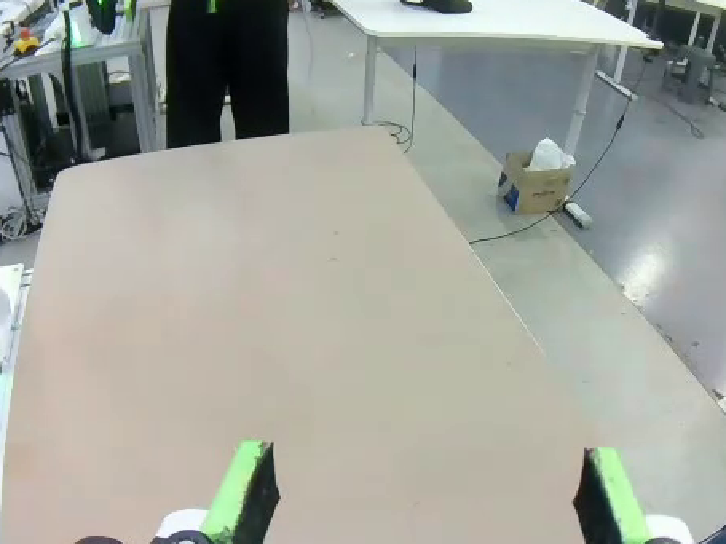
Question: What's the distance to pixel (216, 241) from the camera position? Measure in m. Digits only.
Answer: 0.778

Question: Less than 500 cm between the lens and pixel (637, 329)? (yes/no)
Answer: yes

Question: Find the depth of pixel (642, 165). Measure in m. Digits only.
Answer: 3.096

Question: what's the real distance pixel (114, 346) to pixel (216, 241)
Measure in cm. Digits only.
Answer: 22.0

